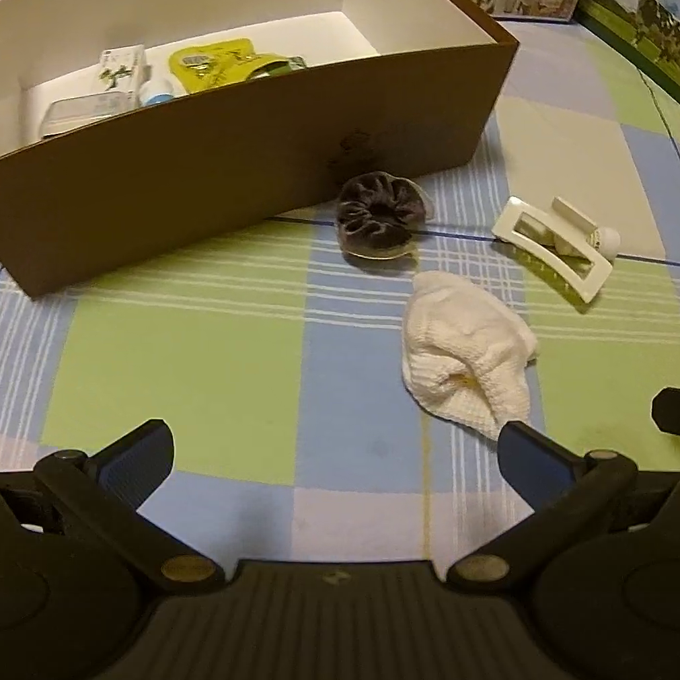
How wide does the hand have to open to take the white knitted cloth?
around 66 mm
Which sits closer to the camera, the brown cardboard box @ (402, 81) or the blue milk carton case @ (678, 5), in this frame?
the brown cardboard box
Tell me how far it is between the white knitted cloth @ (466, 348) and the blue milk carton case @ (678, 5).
around 498 mm
